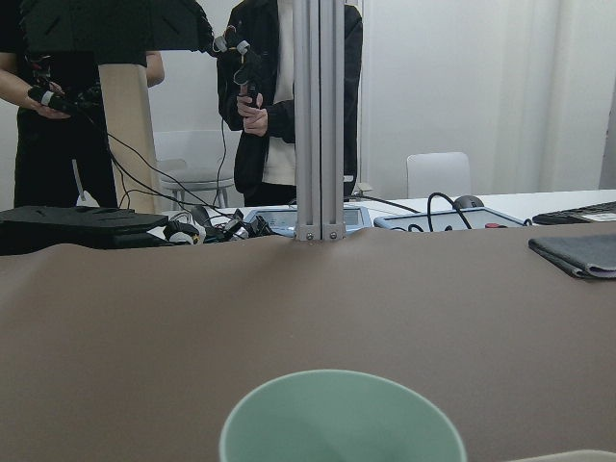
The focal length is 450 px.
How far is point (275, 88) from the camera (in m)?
1.44
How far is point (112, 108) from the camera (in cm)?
111.7
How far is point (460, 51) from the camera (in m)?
2.46
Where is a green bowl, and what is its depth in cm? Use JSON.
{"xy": [309, 416], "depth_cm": 21.6}
